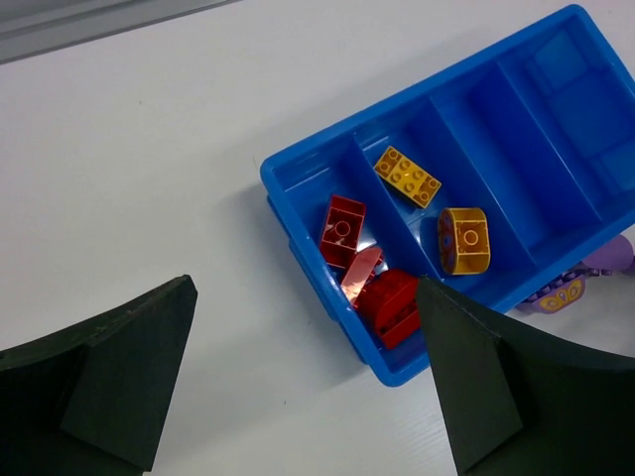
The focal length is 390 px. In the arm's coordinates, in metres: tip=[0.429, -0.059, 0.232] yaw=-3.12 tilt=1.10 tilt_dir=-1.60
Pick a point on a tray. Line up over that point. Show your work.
Tray: at (283, 202)
Where the gripper would land: (289, 310)
Offset right in the picture ~ -0.008 m
Offset up in the picture ~ 0.075 m
Picture right, in the arm's axes = (cos(yaw), sin(yaw)) = (cos(-3.12), sin(-3.12)) = (-1.000, -0.022)
Picture up, in the arm's axes = (-sin(yaw), cos(yaw)) = (0.022, -1.000)
Move = offset right * picture right + offset up * picture up = -0.008 * (-1.000, -0.022) + 0.075 * (0.022, -1.000) = (0.010, -0.075) m
Target = tip + move = (0.429, -0.059) + (0.010, -0.075) = (0.439, -0.134) m
Length of the move = sqrt(0.010**2 + (-0.075)**2) = 0.076 m
Lined up before moving (within 0.02 m)? 0.076 >= 0.02, so no
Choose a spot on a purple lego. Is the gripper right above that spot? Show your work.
Purple lego: at (561, 294)
Where the gripper would land: (289, 310)
Offset right in the picture ~ 0.257 m
Offset up in the picture ~ 0.013 m
Picture right, in the arm's axes = (cos(yaw), sin(yaw)) = (cos(-3.12), sin(-3.12)) = (-1.000, -0.022)
Picture up, in the arm's axes = (-sin(yaw), cos(yaw)) = (0.022, -1.000)
Move = offset right * picture right + offset up * picture up = 0.257 * (-1.000, -0.022) + 0.013 * (0.022, -1.000) = (-0.257, -0.019) m
Target = tip + move = (0.429, -0.059) + (-0.257, -0.019) = (0.172, -0.078) m
Length of the move = sqrt((-0.257)**2 + (-0.019)**2) = 0.258 m
Lined up (within 0.02 m)? 0.258 >= 0.02, so no
